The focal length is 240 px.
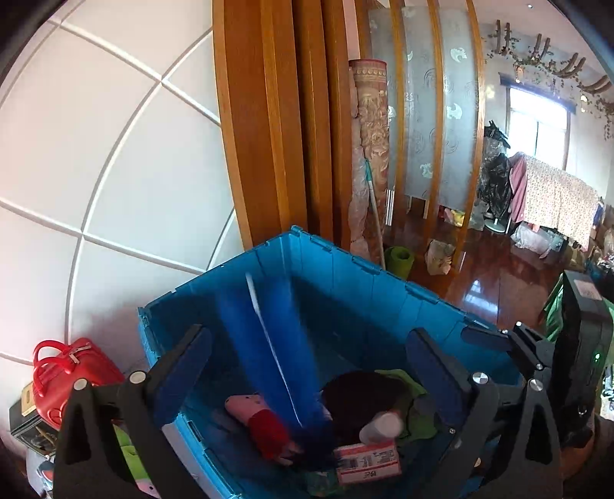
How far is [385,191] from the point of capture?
3.640 feet

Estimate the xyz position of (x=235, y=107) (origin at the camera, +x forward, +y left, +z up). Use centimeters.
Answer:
(46.8, 17.4, 37.1)

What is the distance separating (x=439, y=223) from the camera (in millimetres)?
2665

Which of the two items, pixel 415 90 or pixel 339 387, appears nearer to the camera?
pixel 339 387

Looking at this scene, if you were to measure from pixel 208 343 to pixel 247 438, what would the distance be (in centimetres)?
40.3

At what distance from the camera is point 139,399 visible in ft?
0.174

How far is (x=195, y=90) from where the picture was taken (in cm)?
45.8

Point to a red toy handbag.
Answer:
(65, 372)

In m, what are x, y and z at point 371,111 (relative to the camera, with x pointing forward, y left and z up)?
(0.851, -0.281, 0.645)

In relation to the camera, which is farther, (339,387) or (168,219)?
(168,219)

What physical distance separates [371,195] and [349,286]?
27.77 inches

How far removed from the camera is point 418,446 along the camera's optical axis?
0.359 m

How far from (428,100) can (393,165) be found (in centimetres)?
43.2

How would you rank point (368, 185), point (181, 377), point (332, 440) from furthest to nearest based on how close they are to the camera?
1. point (368, 185)
2. point (332, 440)
3. point (181, 377)

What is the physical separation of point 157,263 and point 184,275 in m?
0.102

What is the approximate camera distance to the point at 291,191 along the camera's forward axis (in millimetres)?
675

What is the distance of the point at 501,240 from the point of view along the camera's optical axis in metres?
2.373

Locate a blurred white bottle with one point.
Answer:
(382,426)

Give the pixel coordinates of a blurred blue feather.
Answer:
[276, 346]

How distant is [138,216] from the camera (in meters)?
0.484

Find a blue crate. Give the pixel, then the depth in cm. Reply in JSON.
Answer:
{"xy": [345, 269], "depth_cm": 47.0}
